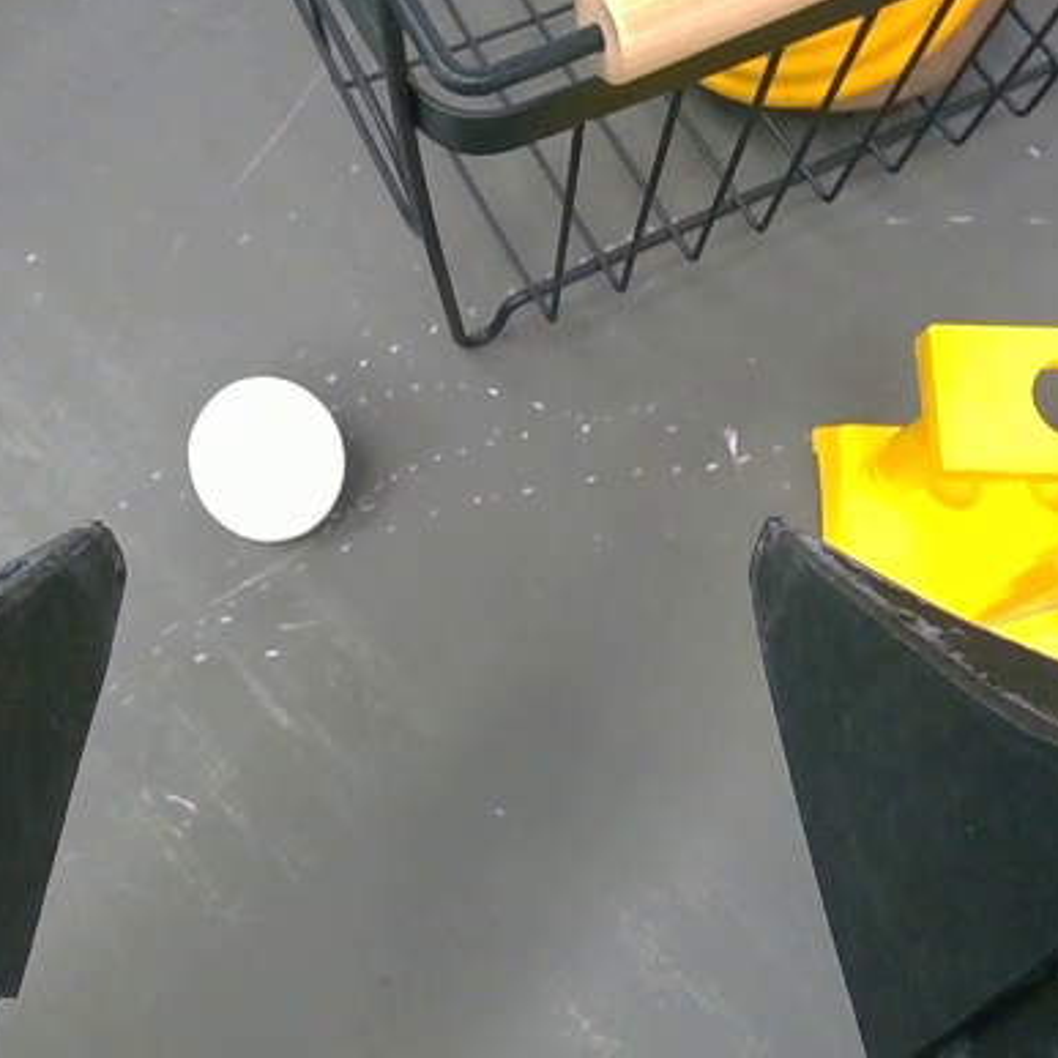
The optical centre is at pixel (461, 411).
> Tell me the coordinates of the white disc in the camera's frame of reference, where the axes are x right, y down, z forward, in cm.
(-6.3, 1.1, 34.4)
